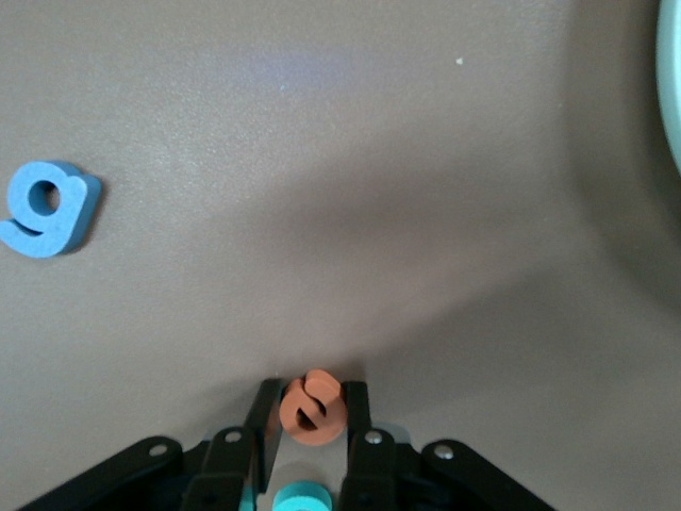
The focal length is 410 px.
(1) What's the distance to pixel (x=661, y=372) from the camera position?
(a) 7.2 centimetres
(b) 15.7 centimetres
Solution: b
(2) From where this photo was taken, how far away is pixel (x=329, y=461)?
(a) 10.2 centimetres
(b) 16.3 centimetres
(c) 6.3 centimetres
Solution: b
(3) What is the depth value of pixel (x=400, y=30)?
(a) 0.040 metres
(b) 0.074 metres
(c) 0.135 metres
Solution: c
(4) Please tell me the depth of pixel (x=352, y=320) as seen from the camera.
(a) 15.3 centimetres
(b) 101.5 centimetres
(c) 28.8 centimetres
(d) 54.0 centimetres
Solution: a
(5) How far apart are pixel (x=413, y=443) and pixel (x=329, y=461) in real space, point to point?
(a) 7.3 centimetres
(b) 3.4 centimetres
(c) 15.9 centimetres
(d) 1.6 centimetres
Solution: b
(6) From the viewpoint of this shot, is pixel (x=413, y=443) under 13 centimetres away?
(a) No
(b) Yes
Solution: a
